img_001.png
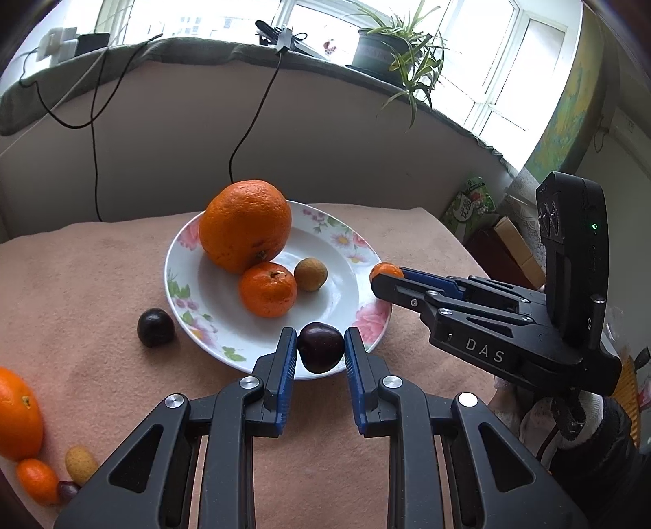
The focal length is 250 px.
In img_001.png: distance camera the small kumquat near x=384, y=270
18.1cm

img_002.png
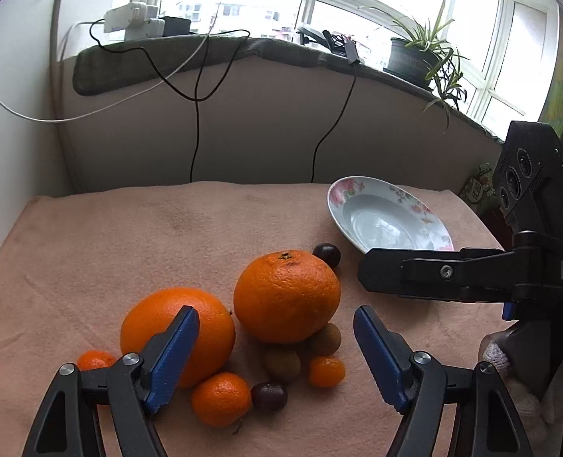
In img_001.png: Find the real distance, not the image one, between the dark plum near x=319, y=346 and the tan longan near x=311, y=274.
9.4cm

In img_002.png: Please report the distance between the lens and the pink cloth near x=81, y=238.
20.0cm

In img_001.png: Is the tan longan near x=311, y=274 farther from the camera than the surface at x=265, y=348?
yes

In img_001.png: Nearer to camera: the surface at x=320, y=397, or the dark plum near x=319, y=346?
the dark plum near x=319, y=346

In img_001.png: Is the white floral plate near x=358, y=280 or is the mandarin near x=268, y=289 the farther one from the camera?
the white floral plate

